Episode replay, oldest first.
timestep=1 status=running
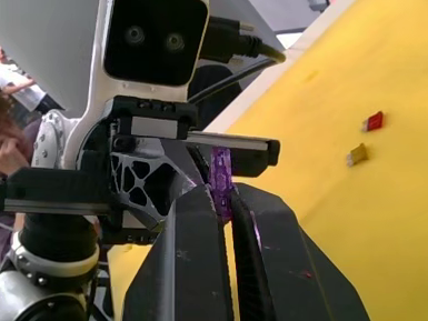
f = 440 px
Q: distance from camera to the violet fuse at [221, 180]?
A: 3.8 inches from the camera.
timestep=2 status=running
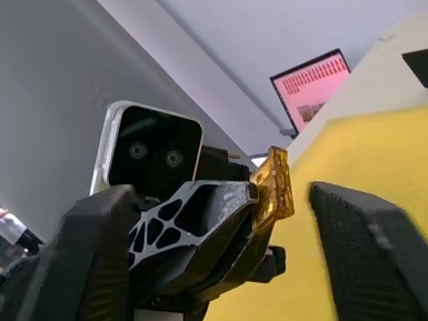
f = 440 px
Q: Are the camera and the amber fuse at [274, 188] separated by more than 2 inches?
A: Yes.
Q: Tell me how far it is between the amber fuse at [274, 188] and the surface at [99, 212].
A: My estimate is 1.7 inches.
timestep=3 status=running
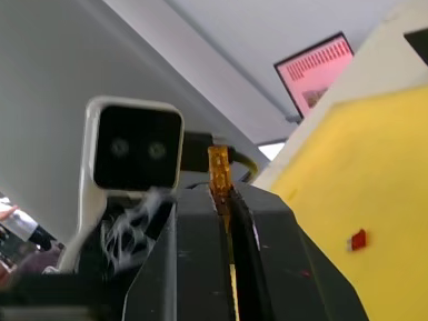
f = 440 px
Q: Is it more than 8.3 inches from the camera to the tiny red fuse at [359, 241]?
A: Yes.
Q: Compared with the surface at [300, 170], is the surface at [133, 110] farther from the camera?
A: No.
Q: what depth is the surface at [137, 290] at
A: The depth is 2.6 inches.
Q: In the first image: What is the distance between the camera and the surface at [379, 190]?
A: Somewhere near 13.2 inches.
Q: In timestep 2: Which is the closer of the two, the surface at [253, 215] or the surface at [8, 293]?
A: The surface at [8, 293] is the nearer one.
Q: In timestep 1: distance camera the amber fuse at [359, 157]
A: It's about 14.7 inches away.
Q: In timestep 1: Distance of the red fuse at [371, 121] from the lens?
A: That's 15.4 inches.
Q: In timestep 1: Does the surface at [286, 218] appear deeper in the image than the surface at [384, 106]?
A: No.
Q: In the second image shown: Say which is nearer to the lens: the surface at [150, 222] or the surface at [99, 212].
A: The surface at [99, 212], it seems.
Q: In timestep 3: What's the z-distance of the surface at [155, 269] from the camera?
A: 2.7 inches from the camera.
